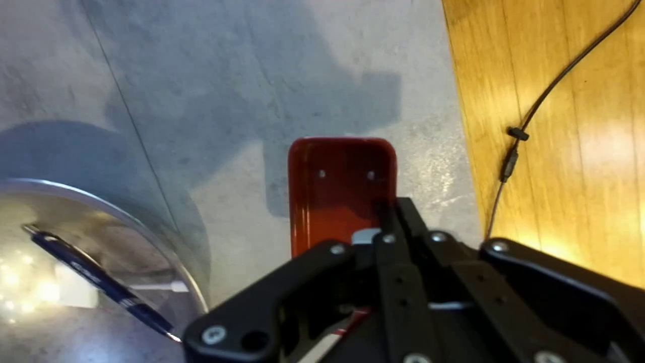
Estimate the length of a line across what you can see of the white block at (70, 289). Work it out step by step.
Physical size: about 3.6 cm
Edge pixels: (56, 279), (94, 307)
Size in pixels = sqrt((94 - 56)^2 + (307 - 279)^2) = 47 px
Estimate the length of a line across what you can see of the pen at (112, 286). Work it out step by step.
Physical size: about 12.6 cm
Edge pixels: (28, 224), (174, 332)
Size in pixels = sqrt((174 - 28)^2 + (332 - 224)^2) = 182 px
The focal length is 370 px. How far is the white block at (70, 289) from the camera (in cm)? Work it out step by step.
Depth = focal length * physical size / size in pixels = 370 * 3.6 / 47 = 28.3 cm
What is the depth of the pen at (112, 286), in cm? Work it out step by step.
Depth = focal length * physical size / size in pixels = 370 * 12.6 / 182 = 25.6 cm
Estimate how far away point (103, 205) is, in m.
0.218
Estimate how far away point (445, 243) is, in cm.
12.5
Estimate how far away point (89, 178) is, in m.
0.277
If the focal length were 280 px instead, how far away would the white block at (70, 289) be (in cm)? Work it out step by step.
Depth = focal length * physical size / size in pixels = 280 * 3.6 / 47 = 21.4 cm
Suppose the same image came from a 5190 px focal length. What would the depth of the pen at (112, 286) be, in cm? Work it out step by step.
Depth = focal length * physical size / size in pixels = 5190 * 12.6 / 182 = 359.3 cm
